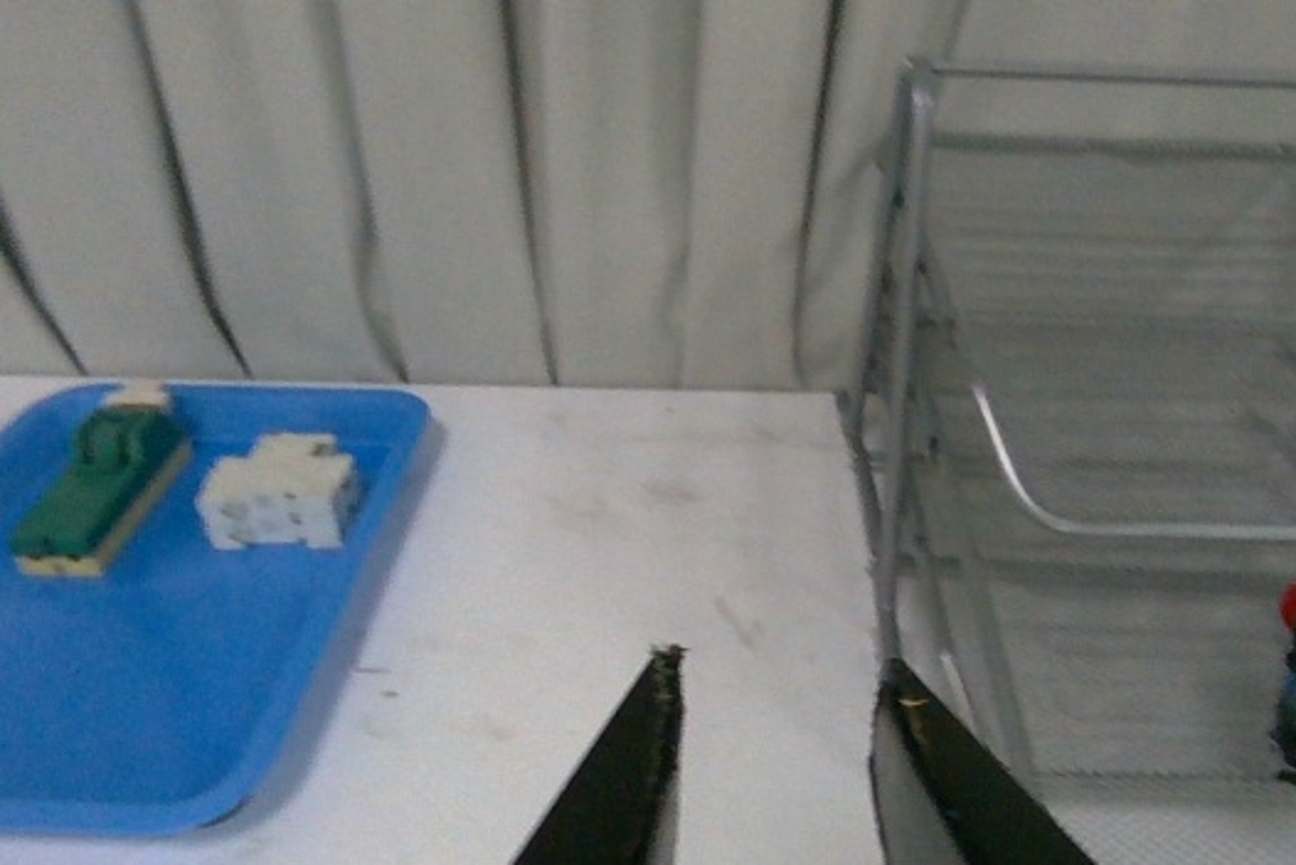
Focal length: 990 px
### Find the real distance, not the image one, between the white component at pixel (277, 494) and the rack at pixel (900, 338). Use cm. Return JSON.
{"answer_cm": 34.8}

### Jaw opening for the white component at pixel (277, 494) in cm? Return JSON.
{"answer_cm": 8.5}

### Compare the depth of the rack at pixel (900, 338) and the white component at pixel (277, 494); which is closer to the camera? Return JSON.
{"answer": "rack"}

### Find the depth of the green-topped block at pixel (107, 484). Use cm. Return JSON.
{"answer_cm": 57.0}

